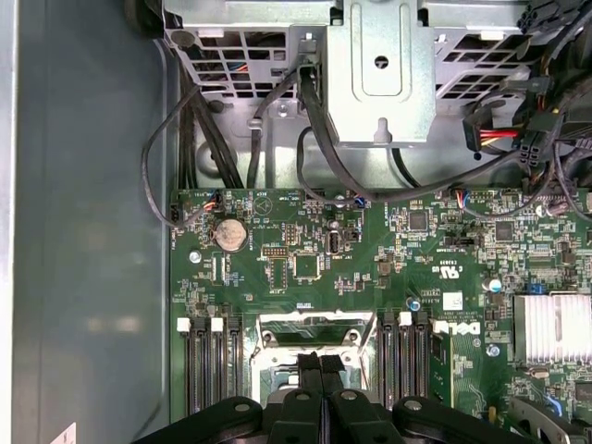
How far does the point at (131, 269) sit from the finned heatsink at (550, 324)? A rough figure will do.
251 millimetres.

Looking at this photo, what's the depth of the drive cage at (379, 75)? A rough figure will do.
161 millimetres.

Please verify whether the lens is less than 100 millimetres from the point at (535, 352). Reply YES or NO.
NO.

